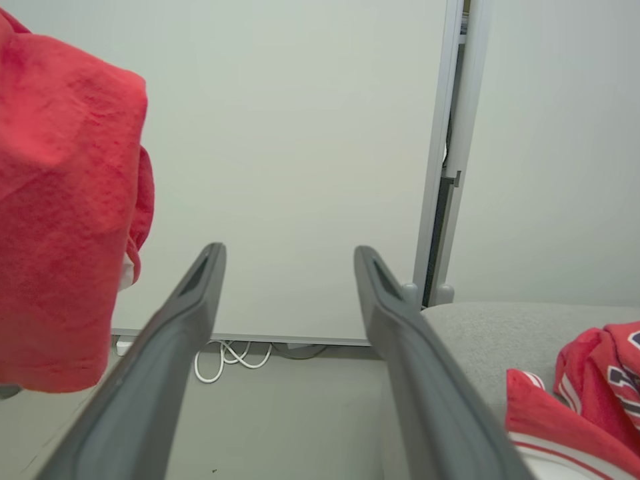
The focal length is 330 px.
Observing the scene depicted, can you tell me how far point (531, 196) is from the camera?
2.314ft

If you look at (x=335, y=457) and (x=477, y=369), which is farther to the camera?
(x=335, y=457)

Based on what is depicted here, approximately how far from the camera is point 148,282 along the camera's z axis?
30.93 inches

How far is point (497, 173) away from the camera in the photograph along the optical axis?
27.19 inches

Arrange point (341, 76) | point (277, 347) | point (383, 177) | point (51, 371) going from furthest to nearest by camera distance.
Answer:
point (277, 347) → point (383, 177) → point (341, 76) → point (51, 371)

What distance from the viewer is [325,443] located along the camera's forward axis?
0.659 m

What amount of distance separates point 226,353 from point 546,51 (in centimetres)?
98.1

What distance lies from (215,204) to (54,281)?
24.62 inches

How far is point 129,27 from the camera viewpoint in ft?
1.929

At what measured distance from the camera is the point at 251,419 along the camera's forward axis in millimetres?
700

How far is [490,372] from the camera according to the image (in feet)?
1.192

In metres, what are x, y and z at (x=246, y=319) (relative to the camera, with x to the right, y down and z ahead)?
(-0.191, 0.205, 0.825)

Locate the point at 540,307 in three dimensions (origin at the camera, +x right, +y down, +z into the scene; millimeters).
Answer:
(319, 97, 493)

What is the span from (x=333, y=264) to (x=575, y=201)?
523mm

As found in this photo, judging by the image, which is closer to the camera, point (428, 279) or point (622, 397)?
point (622, 397)

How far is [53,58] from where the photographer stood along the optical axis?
0.360 ft

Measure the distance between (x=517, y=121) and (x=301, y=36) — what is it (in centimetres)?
44.7

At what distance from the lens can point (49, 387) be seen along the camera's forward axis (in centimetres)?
13.4

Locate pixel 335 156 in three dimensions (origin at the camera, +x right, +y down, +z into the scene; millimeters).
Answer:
(29, -174, 680)

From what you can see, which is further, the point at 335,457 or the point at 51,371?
the point at 335,457

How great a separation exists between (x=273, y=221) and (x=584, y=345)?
1.863ft

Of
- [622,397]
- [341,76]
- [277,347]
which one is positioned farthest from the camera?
[277,347]

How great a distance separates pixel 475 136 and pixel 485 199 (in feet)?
0.438
